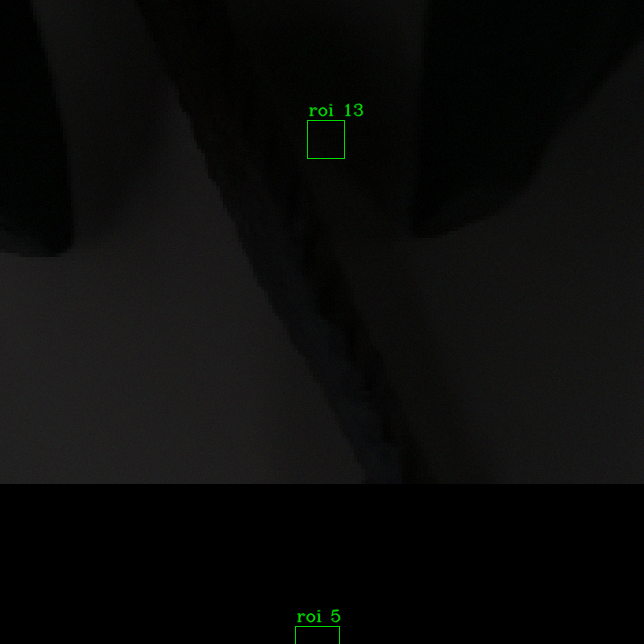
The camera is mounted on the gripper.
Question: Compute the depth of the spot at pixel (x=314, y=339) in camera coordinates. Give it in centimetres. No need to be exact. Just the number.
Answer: 8

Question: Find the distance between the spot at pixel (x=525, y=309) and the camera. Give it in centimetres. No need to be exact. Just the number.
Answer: 10

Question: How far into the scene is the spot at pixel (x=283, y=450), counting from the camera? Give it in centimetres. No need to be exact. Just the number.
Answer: 10

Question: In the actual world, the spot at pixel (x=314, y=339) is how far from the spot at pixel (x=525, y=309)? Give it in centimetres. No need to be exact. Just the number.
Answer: 3

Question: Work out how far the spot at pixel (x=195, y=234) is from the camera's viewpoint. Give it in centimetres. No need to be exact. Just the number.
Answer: 10

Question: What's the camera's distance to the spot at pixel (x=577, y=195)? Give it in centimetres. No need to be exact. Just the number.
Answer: 10

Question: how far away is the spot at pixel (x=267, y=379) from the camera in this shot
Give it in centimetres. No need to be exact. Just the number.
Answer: 10

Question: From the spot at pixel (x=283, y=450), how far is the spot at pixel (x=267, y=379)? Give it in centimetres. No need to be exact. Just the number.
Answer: 1

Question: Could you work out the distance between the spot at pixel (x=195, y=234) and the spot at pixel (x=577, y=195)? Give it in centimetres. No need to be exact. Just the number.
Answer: 5

